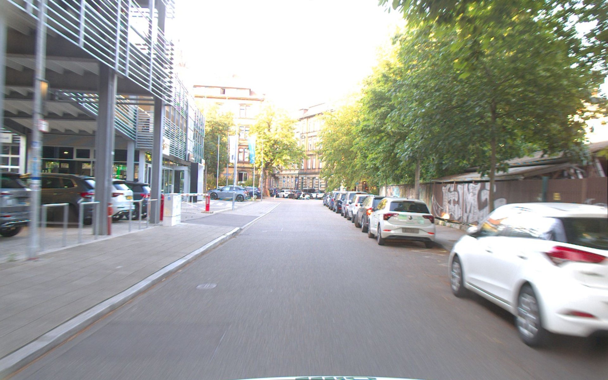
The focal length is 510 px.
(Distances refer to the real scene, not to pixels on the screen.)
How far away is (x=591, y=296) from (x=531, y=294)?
0.70 m

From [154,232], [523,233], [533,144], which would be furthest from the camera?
[533,144]

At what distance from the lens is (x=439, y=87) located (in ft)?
51.1

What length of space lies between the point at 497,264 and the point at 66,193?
1365 centimetres

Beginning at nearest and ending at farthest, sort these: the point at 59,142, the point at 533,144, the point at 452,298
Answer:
the point at 452,298
the point at 533,144
the point at 59,142

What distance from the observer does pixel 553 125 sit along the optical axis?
643 inches

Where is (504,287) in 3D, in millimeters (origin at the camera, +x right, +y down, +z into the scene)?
(2383, 1164, 6224)

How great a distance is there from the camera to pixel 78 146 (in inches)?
1182

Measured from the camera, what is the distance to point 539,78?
1559 cm

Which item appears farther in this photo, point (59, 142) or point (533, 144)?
point (59, 142)

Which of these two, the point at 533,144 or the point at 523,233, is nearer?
the point at 523,233

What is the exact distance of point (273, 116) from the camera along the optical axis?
7489 centimetres

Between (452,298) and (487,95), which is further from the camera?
(487,95)

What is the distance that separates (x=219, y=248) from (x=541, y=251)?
9.32 meters

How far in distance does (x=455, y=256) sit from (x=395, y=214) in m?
6.86

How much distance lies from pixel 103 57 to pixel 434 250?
10.5 metres

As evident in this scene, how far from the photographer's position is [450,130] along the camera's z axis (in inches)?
605

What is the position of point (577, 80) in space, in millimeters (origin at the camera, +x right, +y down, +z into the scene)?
(8476, -3210, 16134)

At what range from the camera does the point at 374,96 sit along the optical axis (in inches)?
972

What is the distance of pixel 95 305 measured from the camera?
619 cm

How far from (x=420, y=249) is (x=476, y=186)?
7.20 meters

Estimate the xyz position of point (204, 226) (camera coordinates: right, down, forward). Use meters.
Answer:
(-3.79, 1.36, 18.53)

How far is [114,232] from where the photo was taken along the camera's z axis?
14.4m
